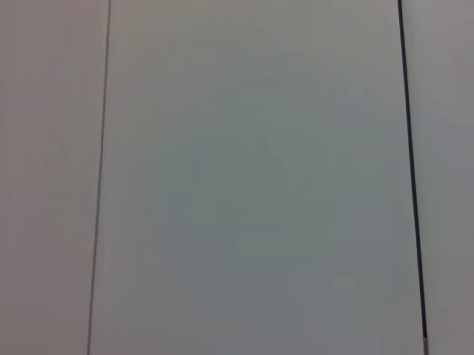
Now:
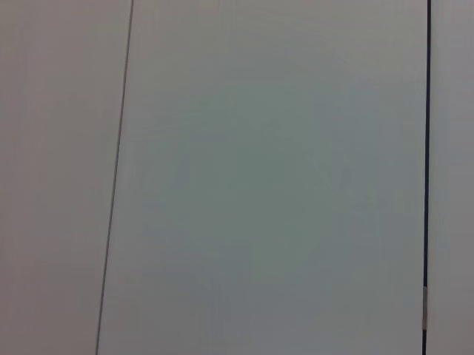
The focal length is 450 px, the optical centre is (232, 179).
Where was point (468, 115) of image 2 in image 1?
[452, 153]
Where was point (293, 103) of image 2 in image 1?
[272, 149]
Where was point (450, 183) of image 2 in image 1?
[440, 224]
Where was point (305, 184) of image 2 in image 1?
[291, 233]
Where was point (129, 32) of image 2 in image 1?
[102, 86]
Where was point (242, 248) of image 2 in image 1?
[230, 305]
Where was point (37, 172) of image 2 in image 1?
[13, 235]
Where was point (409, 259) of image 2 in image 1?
[406, 308]
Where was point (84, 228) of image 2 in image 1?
[64, 293]
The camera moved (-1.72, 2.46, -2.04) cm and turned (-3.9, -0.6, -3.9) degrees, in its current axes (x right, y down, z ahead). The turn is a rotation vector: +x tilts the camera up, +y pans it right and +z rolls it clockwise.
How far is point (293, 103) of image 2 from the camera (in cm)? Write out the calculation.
Match in image 1: (272, 149)
Lens distortion: small
With the camera's turn undone = (272, 149) rotated by (3.9, 0.6, 3.9) degrees = (280, 121)
Shift in y = 121 - 103 = 18 px
Pixels from centre = 121 - 179 = -58 px
Depth = (focal length * move down - pixels from centre * move ahead) / shift = (450 * 2.46 - (-58) * (-2.04)) / 18 = (1107 - 118.32) / 18 = 988.68 / 18 = 54.9 cm
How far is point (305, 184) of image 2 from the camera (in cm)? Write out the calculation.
Match in image 1: (291, 233)
Lens distortion: small
With the camera's turn undone = (291, 233) rotated by (3.9, 0.6, 3.9) degrees = (293, 206)
Shift in y = 206 - 184 = 22 px
Pixels from centre = 206 - 179 = 27 px
Depth = (focal length * move down - pixels from centre * move ahead) / shift = (450 * 2.46 - 27 * (-2.04)) / 22 = (1107 - (-55.08)) / 22 = 1162.08 / 22 = 52.8 cm
